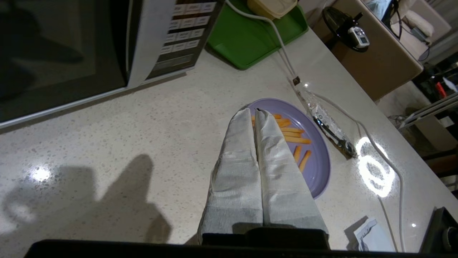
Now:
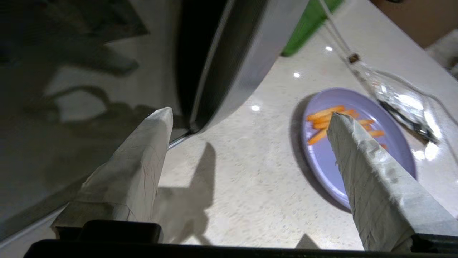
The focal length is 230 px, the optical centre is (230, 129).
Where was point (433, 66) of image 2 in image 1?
[366, 100]
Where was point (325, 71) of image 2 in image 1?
[271, 86]
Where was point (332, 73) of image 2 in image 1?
[277, 90]
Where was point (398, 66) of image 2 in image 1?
[335, 94]
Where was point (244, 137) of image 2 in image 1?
[190, 123]
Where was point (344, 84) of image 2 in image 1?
[286, 99]
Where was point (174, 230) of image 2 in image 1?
[114, 184]
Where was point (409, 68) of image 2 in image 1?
[345, 98]
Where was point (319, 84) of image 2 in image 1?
[264, 95]
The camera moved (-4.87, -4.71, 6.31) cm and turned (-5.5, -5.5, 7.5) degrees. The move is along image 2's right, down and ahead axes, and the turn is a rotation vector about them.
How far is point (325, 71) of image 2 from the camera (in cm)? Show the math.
Match in image 1: (271, 86)
Lens distortion: small
With the camera's turn undone = (271, 86) rotated by (5.5, 5.5, -7.5) degrees = (288, 55)
Parallax in x = 288 - 325 = -37 px
Pixels from centre = 288 - 230 = 58 px
Depth = (focal length * move right - pixels from centre * move ahead) / parallax = (230 * (-4.87) - 58 * 6.31) / (-37) = (-1120.1 - 365.98) / (-37) = -1486.08 / (-37) = 40.2 cm
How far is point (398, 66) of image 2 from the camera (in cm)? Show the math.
Match in image 1: (335, 94)
Lens distortion: small
With the camera's turn undone = (335, 94) rotated by (5.5, 5.5, -7.5) degrees = (358, 53)
Parallax in x = 358 - 398 = -40 px
Pixels from centre = 358 - 230 = 128 px
Depth = (focal length * move right - pixels from centre * move ahead) / parallax = (230 * (-4.87) - 128 * 6.31) / (-40) = (-1120.1 - 807.68) / (-40) = -1927.78 / (-40) = 48.2 cm
